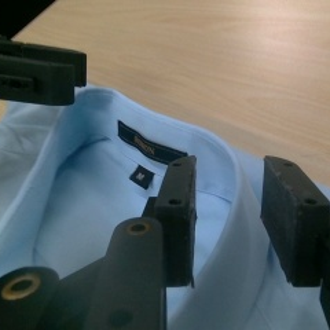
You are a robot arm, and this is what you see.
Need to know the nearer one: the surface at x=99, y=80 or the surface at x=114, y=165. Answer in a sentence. The surface at x=99, y=80 and the surface at x=114, y=165 differ in depth, and the closer of them is the surface at x=114, y=165.
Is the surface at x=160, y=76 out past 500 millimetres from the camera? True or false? false
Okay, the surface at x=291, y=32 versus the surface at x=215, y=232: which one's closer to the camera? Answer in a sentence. In the comparison between the surface at x=291, y=32 and the surface at x=215, y=232, the closer to the camera is the surface at x=215, y=232.
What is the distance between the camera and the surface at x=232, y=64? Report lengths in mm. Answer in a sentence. The camera is separated from the surface at x=232, y=64 by 239 millimetres.
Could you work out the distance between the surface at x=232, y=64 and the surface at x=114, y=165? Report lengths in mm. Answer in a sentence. The vector from the surface at x=232, y=64 to the surface at x=114, y=165 has a length of 125 millimetres.
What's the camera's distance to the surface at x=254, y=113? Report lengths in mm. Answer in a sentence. From the viewpoint of this photo, the surface at x=254, y=113 is 202 millimetres away.
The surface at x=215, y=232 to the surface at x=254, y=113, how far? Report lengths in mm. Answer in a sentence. The 3D distance between the surface at x=215, y=232 and the surface at x=254, y=113 comes to 91 millimetres.
